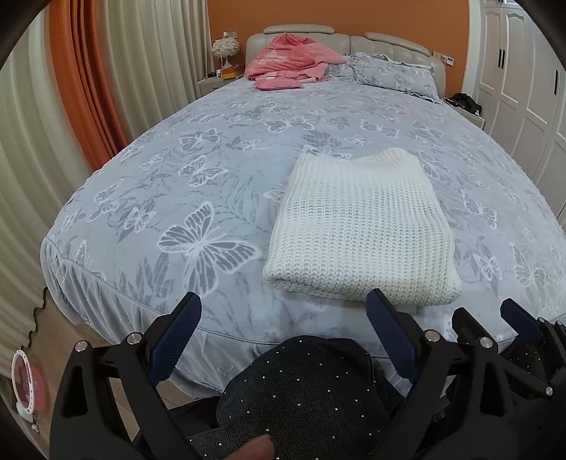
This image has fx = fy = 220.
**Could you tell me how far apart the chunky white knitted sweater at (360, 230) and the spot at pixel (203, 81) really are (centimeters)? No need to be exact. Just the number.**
223

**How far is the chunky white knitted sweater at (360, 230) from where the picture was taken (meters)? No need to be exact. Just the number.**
0.21

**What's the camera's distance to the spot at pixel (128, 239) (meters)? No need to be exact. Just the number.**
0.30

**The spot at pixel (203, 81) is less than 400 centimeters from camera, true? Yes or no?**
Yes

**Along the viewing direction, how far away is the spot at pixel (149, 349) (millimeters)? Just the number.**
62

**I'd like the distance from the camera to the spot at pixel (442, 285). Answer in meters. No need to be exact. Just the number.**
0.16

